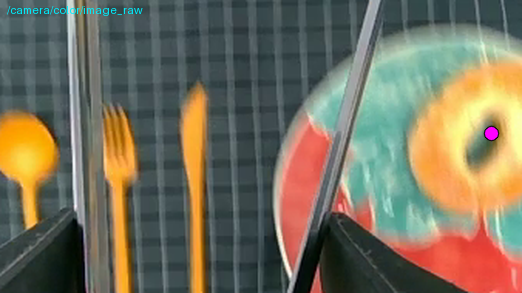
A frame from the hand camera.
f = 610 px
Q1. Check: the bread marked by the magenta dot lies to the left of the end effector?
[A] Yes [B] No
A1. [B]

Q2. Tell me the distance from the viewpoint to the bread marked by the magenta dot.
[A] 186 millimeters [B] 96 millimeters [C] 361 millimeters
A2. [C]

